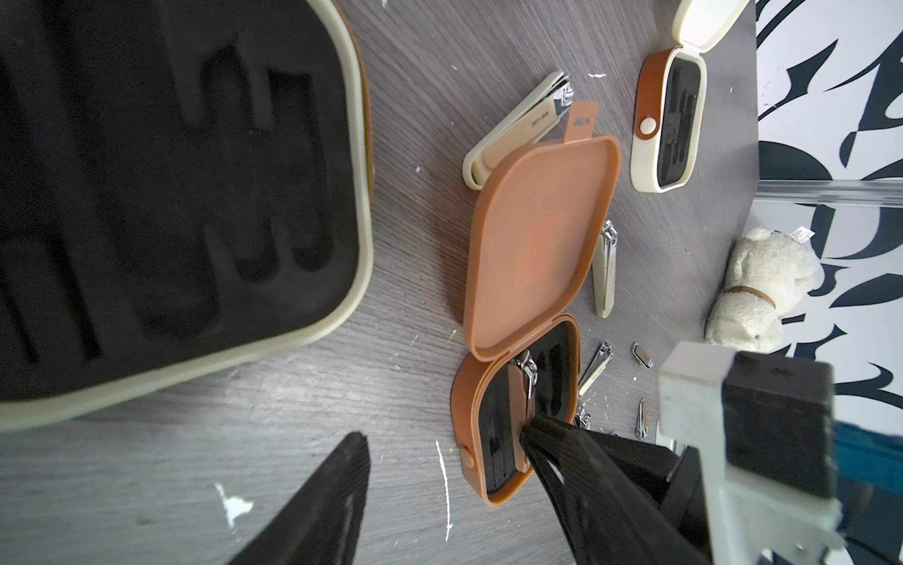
Input: How should I move, left or right, to get my gripper in line with the open cream case at (361,146)?
Output: left
Input: How much does the wrist need to advance for the fingertips to be even with the open cream case at (361,146)? Report lengths in centimetres. Roughly is fine.
Output: 5 cm
Input: How much do I need to move up or down, in my own frame, to center the gripper on the open cream case at (361,146)? Report lengths in centimetres. Roughly is fine.
Output: up by 8 cm
